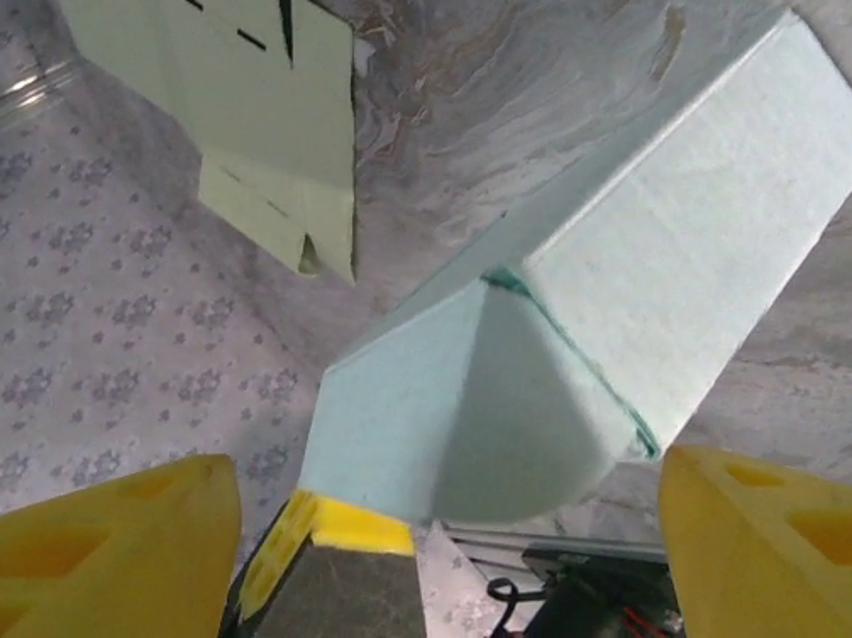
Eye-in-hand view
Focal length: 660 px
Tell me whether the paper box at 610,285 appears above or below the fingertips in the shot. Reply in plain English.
In the shot, the paper box at 610,285 is above the fingertips.
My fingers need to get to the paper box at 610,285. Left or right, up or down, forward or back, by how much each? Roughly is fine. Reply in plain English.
About 3cm right, 2cm up and 3cm forward.
